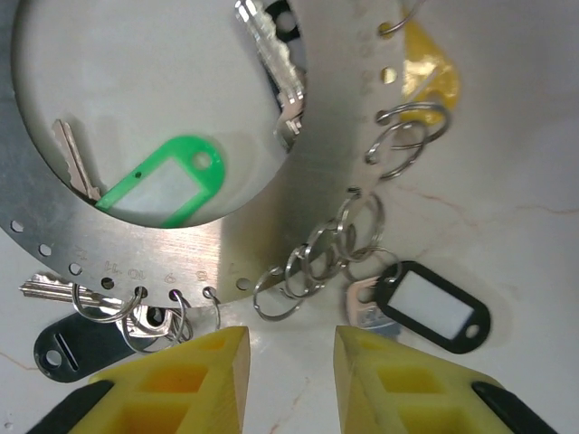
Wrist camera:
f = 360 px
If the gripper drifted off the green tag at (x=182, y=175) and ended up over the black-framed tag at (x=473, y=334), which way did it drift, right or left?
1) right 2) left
1)
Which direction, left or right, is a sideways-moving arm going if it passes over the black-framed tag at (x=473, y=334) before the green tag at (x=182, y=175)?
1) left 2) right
1)
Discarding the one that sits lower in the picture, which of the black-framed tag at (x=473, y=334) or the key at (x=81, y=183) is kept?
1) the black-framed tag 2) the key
2)
